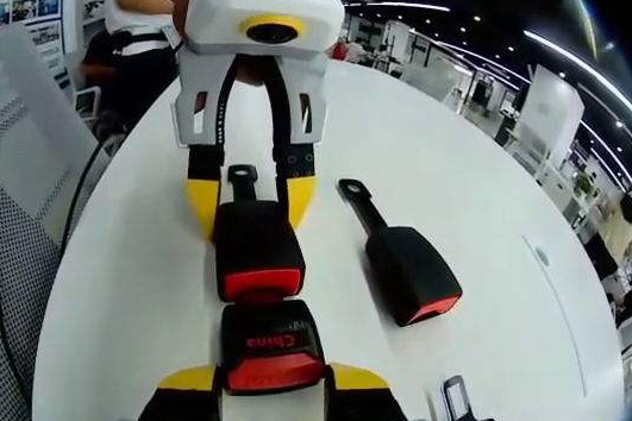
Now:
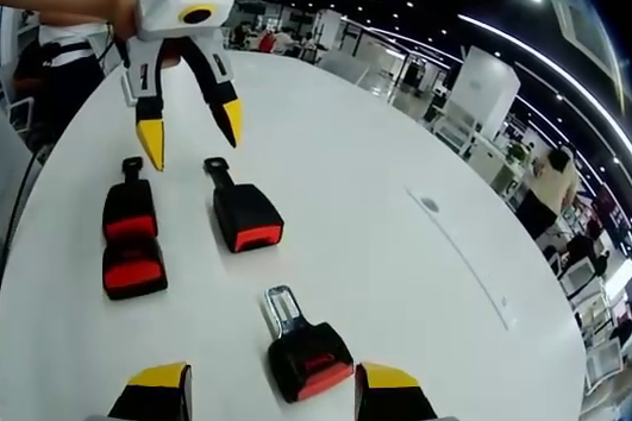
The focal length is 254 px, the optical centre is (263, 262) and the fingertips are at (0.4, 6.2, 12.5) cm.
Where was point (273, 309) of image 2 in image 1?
[445, 404]
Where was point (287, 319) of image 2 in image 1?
[460, 417]
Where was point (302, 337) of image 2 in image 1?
out of view
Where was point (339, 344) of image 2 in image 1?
out of view
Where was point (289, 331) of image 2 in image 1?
out of view
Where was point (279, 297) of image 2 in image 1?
[452, 391]
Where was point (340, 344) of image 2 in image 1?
out of view
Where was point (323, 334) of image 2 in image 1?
out of view
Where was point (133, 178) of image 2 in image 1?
[248, 194]
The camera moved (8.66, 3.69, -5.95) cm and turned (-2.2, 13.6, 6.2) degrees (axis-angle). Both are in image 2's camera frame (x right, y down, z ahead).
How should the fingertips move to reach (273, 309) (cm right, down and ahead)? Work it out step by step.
Match in image 1: (445, 404)
Lens distortion: too large to triangulate
Estimated depth ≈ 19.7 cm
Right of the camera ≈ 0.8 cm
Down from the camera ≈ 3.8 cm
Offset = (right, down, depth) - fingertips = (0.8, 3.8, 19.7) - (0.4, 6.2, 12.5) = (0.4, -2.4, 7.2) cm
If I closed now, would that point be between the fingertips? no
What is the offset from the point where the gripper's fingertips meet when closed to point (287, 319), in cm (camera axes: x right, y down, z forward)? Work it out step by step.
Match in image 1: (460, 417)
Lens distortion: too large to triangulate
Estimated depth ≈ 19.2 cm
Right of the camera = (x - centre x) * depth / focal length = (287 - 263) * 19.2 / 254 = 1.8 cm
Down from the camera = (y - centre y) * depth / focal length = (319 - 262) * 19.2 / 254 = 4.3 cm
Offset = (right, down, depth) - fingertips = (1.8, 4.3, 19.2) - (0.4, 6.2, 12.5) = (1.4, -1.9, 6.7) cm
If I closed now, would that point be between the fingertips? no
